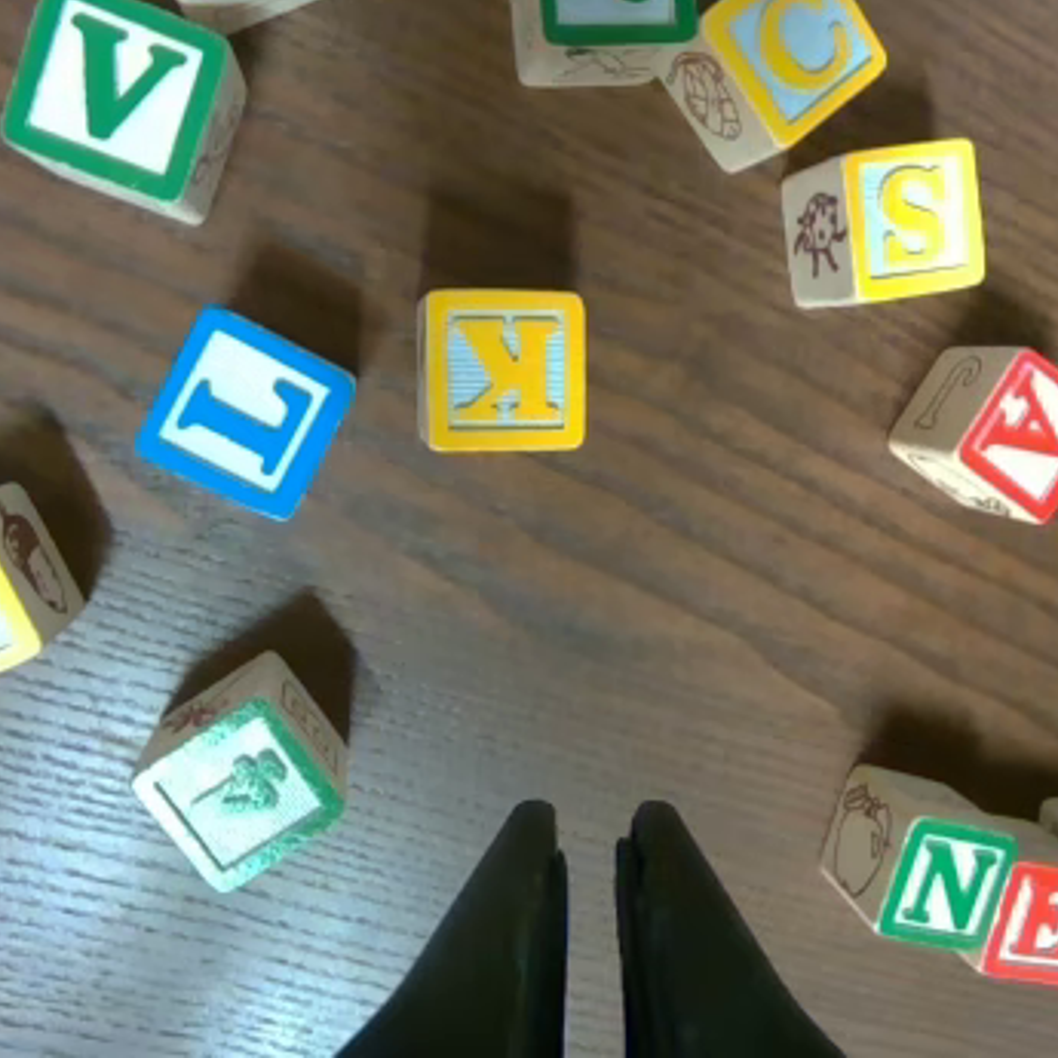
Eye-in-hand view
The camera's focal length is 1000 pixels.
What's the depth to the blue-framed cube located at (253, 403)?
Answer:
Roughly 17.9cm from the viewpoint.
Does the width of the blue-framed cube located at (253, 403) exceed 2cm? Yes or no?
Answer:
yes
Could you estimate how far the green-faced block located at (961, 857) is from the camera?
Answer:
That's 22.8cm.
